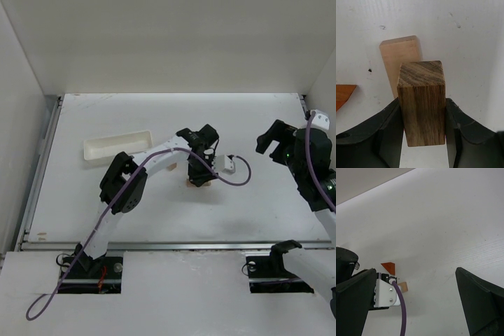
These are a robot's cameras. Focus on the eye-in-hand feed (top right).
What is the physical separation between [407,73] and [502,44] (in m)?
0.095

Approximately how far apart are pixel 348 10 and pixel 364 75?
5.7 centimetres

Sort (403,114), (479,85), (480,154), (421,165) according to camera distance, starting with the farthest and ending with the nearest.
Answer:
(421,165)
(479,85)
(403,114)
(480,154)

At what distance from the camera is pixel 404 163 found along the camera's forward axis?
228 millimetres

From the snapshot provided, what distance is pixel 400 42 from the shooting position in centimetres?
14.4

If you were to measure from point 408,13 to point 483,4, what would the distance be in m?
0.061

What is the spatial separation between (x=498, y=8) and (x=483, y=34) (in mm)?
23

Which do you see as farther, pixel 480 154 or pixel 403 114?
pixel 403 114

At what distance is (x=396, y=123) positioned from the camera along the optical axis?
0.363 feet

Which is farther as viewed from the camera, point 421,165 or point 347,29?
point 421,165

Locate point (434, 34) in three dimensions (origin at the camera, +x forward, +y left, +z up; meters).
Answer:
(0.155, -0.013, 0.042)

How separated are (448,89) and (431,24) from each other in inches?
2.55

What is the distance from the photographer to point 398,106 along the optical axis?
0.119 m

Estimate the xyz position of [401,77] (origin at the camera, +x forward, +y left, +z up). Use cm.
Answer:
(11.6, 1.1, 0.4)

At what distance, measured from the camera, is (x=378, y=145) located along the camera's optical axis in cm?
7.6

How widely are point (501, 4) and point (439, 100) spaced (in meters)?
0.096

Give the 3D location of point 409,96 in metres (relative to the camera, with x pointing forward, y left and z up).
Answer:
(0.112, 0.006, -0.007)

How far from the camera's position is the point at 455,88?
17.9 cm

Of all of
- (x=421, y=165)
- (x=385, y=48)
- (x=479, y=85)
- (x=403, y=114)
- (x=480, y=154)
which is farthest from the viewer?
(x=421, y=165)

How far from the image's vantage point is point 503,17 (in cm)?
14.8

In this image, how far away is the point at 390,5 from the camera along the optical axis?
0.474ft

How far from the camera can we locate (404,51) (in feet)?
0.483

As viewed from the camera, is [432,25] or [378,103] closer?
[432,25]
